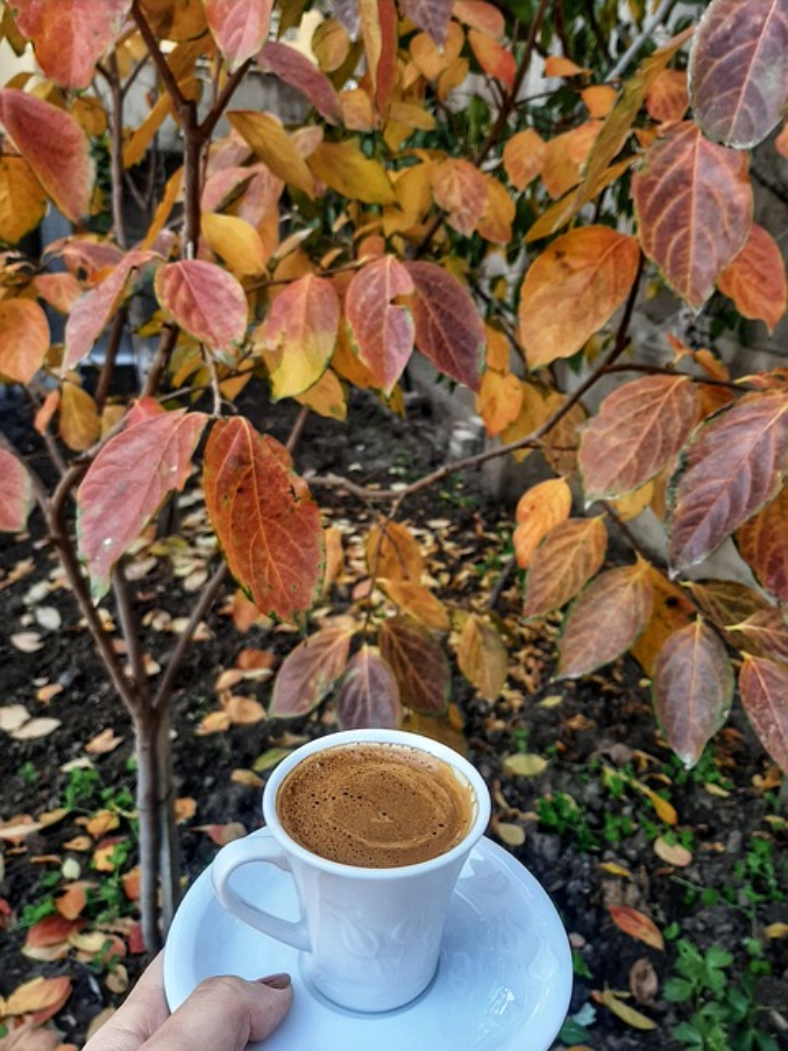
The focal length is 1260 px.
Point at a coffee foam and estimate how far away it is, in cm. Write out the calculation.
Position in the image: (375, 805)
Opposite edges: (278, 800), (471, 810)
Size in the image = sqrt((471 - 278)**2 + (810 - 800)**2) = 193 px
Actual size ~ 5.7 cm
Distance = focal length * actual size / size in the image = 1260 * 5.7 / 193 = 37.2 cm
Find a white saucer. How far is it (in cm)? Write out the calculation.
Position in the image: (460, 997)
Opposite edges: (164, 954), (568, 974)
Size in the image = sqrt((568 - 164)**2 + (974 - 954)**2) = 404 px
Actual size ~ 11.8 cm
Distance = focal length * actual size / size in the image = 1260 * 11.8 / 404 = 36.8 cm
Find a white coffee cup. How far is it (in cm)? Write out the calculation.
Position in the image: (357, 900)
Opposite edges: (343, 1005), (376, 729)
Size in the image = sqrt((376 - 343)**2 + (1005 - 729)**2) = 278 px
Actual size ~ 7.8 cm
Distance = focal length * actual size / size in the image = 1260 * 7.8 / 278 = 35.4 cm
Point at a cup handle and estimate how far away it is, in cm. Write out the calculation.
Position in the image: (243, 907)
Opposite edges: (230, 843), (302, 951)
Size in the image = sqrt((302 - 230)**2 + (951 - 843)**2) = 130 px
Actual size ~ 3.7 cm
Distance = focal length * actual size / size in the image = 1260 * 3.7 / 130 = 35.9 cm
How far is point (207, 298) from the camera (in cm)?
36.3
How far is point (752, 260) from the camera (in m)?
0.442
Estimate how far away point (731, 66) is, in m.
0.315
